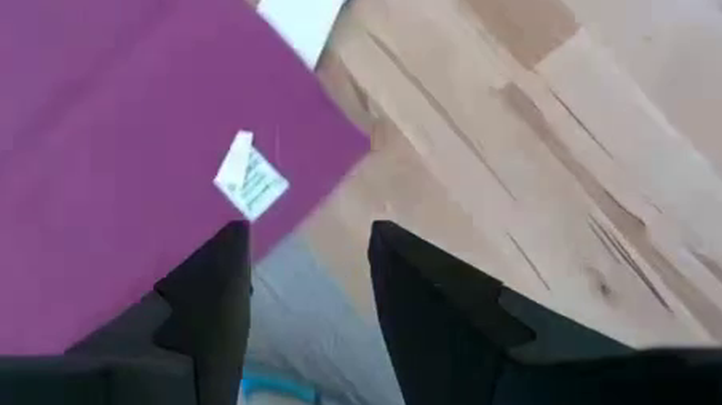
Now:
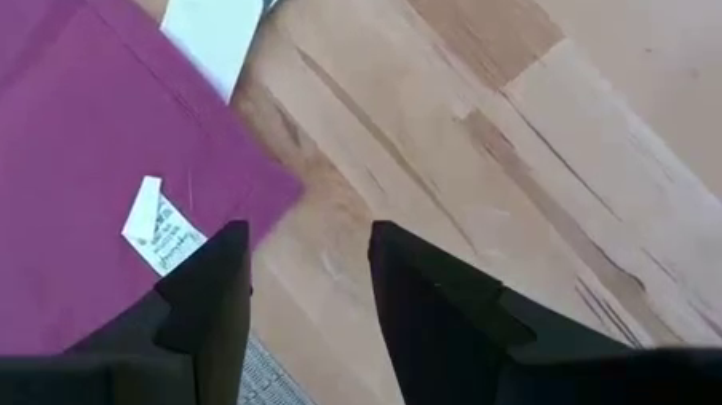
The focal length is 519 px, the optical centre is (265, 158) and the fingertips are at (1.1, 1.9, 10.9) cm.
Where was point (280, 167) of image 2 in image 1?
[351, 126]
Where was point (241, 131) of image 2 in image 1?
[322, 94]
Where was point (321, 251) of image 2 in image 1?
[383, 196]
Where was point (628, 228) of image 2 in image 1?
[634, 180]
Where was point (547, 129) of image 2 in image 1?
[569, 100]
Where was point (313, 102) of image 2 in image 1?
[380, 74]
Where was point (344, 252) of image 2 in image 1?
[401, 197]
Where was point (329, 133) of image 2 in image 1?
[393, 99]
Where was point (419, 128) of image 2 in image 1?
[465, 96]
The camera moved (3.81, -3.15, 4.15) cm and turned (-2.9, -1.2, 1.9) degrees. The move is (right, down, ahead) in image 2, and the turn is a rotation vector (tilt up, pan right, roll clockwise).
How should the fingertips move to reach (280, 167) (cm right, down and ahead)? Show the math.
Match in image 1: (351, 126)
Lens distortion: small
With the camera's turn undone = (351, 126) rotated by (2.9, 1.2, -1.9) degrees = (361, 96)
Parallax in x = 361 - 280 = 81 px
Pixels from centre = 361 - 265 = 96 px
Depth = (focal length * move right - pixels from centre * move ahead) / parallax = (519 * 3.81 - 96 * 4.15) / 81 = (1977.39 - 398.4) / 81 = 1578.99 / 81 = 19.5 cm
Right of the camera = (x - centre x) * depth / focal length = (280 - 265) * 19.5 / 519 = 0.6 cm
Down from the camera = (y - centre y) * depth / focal length = (167 - 158) * 19.5 / 519 = 0.3 cm
Offset = (right, down, depth) - fingertips = (0.6, 0.3, 19.5) - (1.1, 1.9, 10.9) = (-0.5, -1.6, 8.6) cm
Between the fingers? no
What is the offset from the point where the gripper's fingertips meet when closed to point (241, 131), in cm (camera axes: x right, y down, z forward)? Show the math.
Match in image 1: (322, 94)
Lens distortion: small
With the camera's turn undone = (322, 94) rotated by (2.9, 1.2, -1.9) degrees = (331, 65)
Parallax in x = 331 - 241 = 90 px
Pixels from centre = 331 - 265 = 66 px
Depth = (focal length * move right - pixels from centre * move ahead) / parallax = (519 * 3.81 - 66 * 4.15) / 90 = (1977.39 - 273.9) / 90 = 1703.49 / 90 = 18.9 cm
Right of the camera = (x - centre x) * depth / focal length = (241 - 265) * 18.9 / 519 = -0.9 cm
Down from the camera = (y - centre y) * depth / focal length = (131 - 158) * 18.9 / 519 = -1.0 cm
Offset = (right, down, depth) - fingertips = (-0.9, -1.0, 18.9) - (1.1, 1.9, 10.9) = (-2.0, -2.9, 8.0) cm
Between the fingers? no
